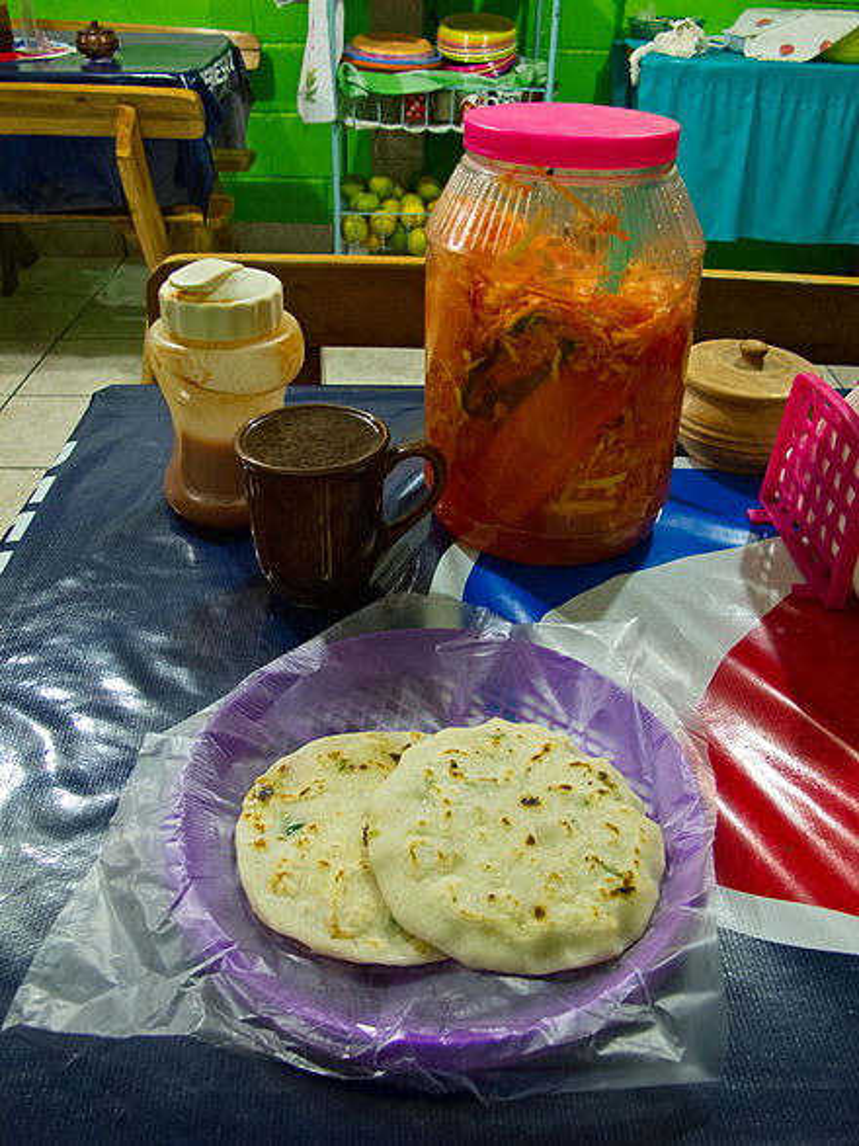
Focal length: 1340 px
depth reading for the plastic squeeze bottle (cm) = 77
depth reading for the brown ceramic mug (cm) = 72
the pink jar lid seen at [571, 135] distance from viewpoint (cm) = 69
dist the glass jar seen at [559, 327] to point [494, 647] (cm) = 18
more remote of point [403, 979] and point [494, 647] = point [494, 647]
